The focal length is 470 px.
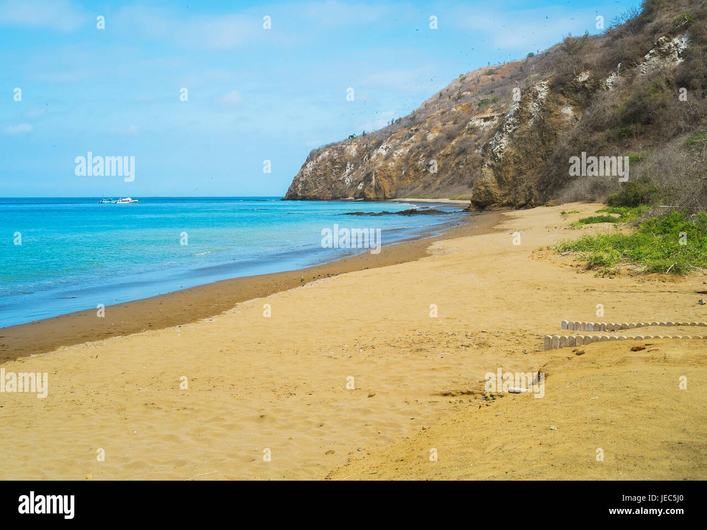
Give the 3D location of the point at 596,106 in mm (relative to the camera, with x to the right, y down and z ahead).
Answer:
(16873, -11039, 32994)

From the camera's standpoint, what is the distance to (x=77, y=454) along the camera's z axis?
4.72 meters

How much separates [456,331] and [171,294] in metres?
9.23

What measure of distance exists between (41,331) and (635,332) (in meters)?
11.2

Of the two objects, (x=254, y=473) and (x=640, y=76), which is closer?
(x=254, y=473)

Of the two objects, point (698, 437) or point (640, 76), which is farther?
point (640, 76)

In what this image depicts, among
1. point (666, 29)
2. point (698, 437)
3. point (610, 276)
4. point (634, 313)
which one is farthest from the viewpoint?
point (666, 29)

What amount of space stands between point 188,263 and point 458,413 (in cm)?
1841

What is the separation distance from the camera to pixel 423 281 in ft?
40.8

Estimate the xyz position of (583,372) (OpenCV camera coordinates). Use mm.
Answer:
(2484, 1167, 5138)

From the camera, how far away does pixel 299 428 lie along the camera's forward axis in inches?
200

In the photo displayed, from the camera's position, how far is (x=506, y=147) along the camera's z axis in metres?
43.4

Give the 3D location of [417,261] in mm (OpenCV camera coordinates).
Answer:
(2180, -104, 16059)

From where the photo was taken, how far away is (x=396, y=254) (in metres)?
19.4

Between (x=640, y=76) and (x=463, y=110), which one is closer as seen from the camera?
(x=640, y=76)

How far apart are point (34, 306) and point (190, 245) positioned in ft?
52.8

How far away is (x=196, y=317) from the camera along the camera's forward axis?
10732 mm

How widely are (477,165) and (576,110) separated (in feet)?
101

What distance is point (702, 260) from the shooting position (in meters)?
10.1

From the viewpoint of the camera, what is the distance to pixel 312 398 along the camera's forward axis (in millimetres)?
5880

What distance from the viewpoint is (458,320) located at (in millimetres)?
8682

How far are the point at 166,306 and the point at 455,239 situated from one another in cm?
1362

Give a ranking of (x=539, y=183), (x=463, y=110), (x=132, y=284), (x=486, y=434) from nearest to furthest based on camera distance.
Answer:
1. (x=486, y=434)
2. (x=132, y=284)
3. (x=539, y=183)
4. (x=463, y=110)
